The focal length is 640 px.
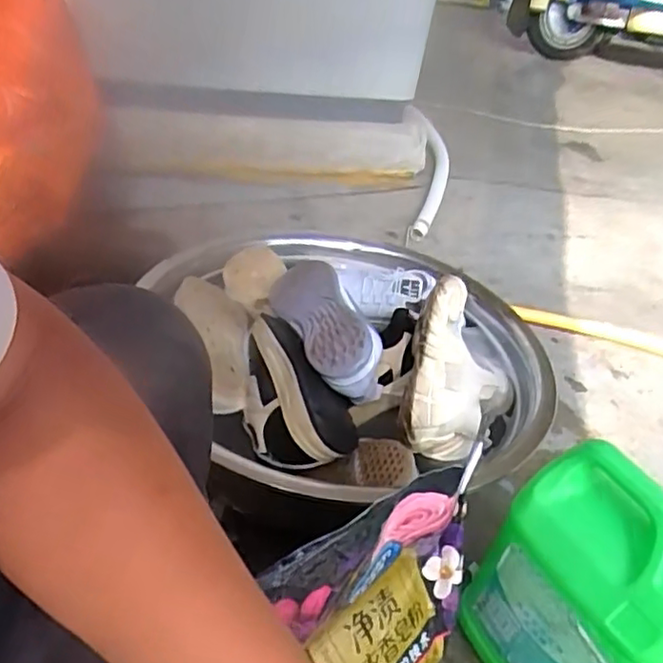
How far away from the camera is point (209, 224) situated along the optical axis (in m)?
1.343

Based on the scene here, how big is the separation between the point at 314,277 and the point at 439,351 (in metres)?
0.229

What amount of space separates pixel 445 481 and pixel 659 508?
20.2cm

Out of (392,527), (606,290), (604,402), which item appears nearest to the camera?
(392,527)

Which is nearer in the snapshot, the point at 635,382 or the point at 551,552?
the point at 551,552

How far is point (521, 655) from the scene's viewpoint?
0.626 metres

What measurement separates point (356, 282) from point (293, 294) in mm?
105

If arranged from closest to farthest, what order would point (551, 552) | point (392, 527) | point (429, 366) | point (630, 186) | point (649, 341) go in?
1. point (392, 527)
2. point (551, 552)
3. point (429, 366)
4. point (649, 341)
5. point (630, 186)

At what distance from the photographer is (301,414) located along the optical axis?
0.685 meters

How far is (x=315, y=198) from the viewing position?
1440 mm

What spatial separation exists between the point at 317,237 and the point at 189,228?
40.5 cm

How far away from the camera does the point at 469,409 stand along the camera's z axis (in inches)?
27.71

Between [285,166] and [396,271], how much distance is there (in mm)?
572

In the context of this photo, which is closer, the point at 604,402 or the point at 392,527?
the point at 392,527

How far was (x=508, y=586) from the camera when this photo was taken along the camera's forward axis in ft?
2.046

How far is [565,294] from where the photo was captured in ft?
4.624

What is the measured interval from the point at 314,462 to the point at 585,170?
139.7 centimetres

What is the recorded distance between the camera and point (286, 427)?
2.265 feet

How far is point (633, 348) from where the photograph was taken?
4.042 feet

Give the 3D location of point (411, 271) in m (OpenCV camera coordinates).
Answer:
(0.117, -0.088, 0.951)

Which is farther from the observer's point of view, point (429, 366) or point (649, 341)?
point (649, 341)

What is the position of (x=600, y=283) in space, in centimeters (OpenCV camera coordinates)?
(59.2, -10.6, 141.7)

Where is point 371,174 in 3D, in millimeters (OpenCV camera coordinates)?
(91, -350, 1442)
